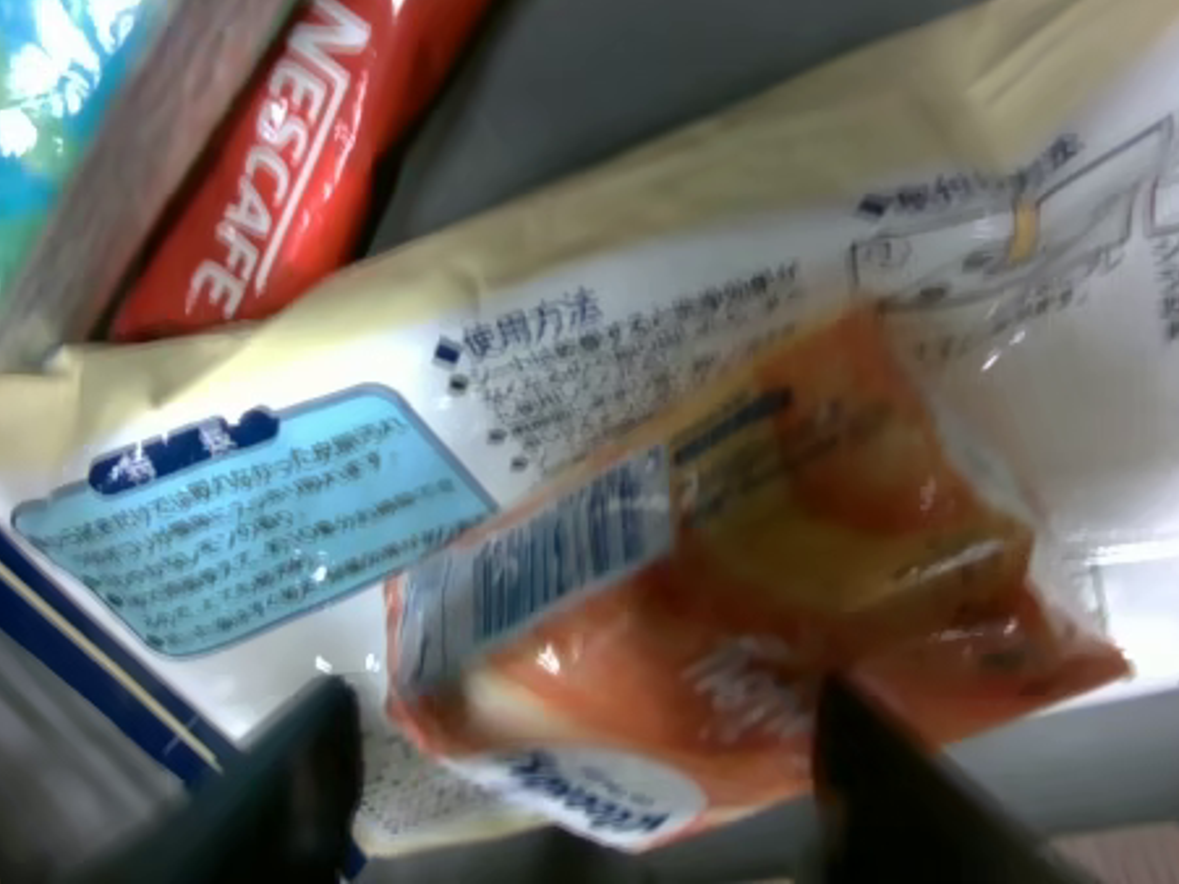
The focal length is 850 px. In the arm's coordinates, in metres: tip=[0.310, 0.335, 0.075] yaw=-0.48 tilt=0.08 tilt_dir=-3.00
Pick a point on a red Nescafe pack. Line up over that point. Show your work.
Red Nescafe pack: pixel (267, 221)
Where the gripper would land: (578, 713)
Error right in the picture ≈ -0.046 m
Error up in the picture ≈ 0.043 m
Picture right, in the arm's axes = (cos(yaw), sin(yaw)) = (cos(-0.48), sin(-0.48)) = (0.887, -0.462)
Picture up, in the arm's axes = (-sin(yaw), cos(yaw)) = (0.462, 0.887)
Move = error right · picture right + error up · picture up = -0.046 · (0.887, -0.462) + 0.043 · (0.462, 0.887) = (-0.021, 0.059) m
Goal = tip + move = (0.310, 0.335) + (-0.021, 0.059) = (0.289, 0.394) m
Distance to move = √((-0.021)² + 0.059²) = 0.063 m
Lined up before the move (within 0.02 m)? 0.063 ≥ 0.02, so no
